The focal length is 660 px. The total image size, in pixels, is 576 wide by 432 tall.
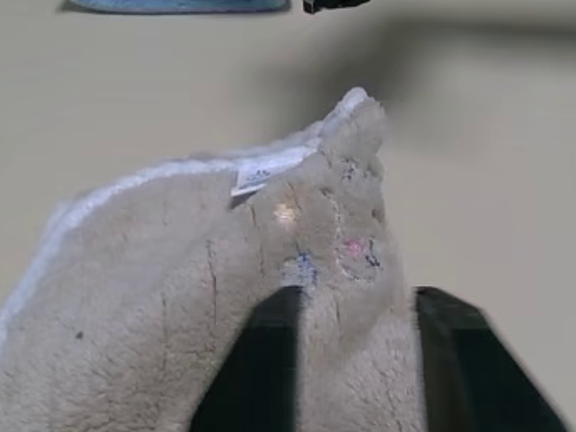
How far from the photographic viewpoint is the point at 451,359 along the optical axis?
0.10m

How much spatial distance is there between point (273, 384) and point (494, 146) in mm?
258

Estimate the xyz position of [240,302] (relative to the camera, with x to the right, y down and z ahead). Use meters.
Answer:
(-0.012, 0.023, 0.173)

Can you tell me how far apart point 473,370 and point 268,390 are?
0.095ft

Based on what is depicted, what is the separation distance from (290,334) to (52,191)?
248 mm

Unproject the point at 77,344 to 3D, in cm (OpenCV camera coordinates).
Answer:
(-5.4, 3.3, 16.8)

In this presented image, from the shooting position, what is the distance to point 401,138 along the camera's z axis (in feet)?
1.09

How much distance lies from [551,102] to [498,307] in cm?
15.1

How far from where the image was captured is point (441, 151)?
321 millimetres

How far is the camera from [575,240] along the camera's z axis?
268 mm

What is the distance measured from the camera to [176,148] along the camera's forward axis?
0.34m

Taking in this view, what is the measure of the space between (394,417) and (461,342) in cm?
6.2

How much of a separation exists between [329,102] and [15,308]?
0.22 meters

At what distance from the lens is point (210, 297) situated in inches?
6.72

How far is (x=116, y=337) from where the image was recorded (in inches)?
6.50

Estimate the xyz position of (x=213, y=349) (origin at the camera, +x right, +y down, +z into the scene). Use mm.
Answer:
(-19, 34, 166)

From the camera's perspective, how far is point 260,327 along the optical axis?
10.6 centimetres

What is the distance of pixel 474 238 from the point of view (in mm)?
273
